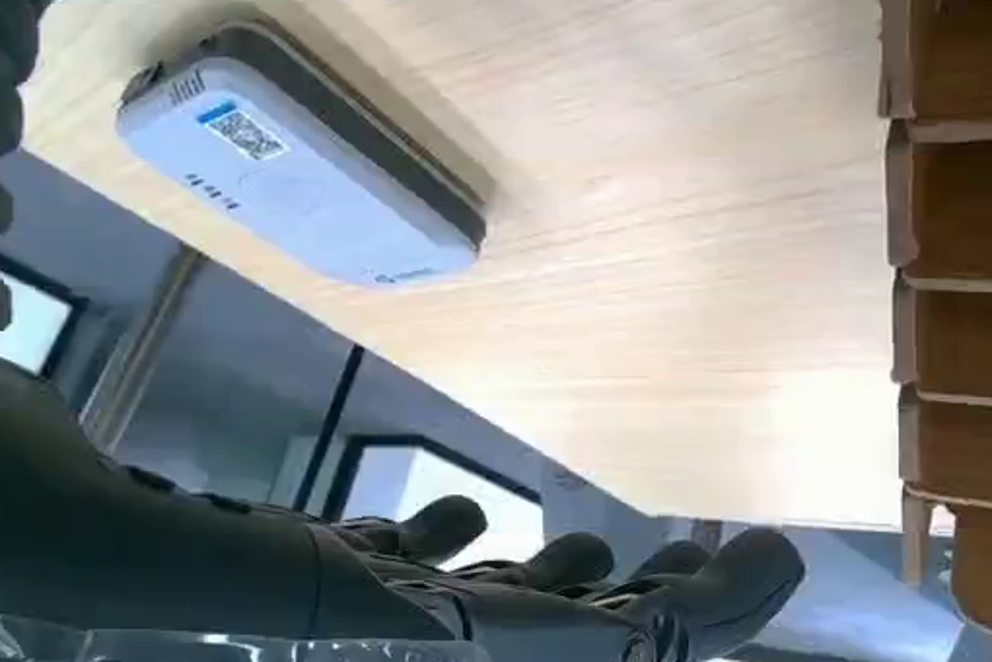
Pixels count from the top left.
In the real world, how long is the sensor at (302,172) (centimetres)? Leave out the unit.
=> 12.3
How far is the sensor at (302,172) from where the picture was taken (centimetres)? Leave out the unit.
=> 28.7
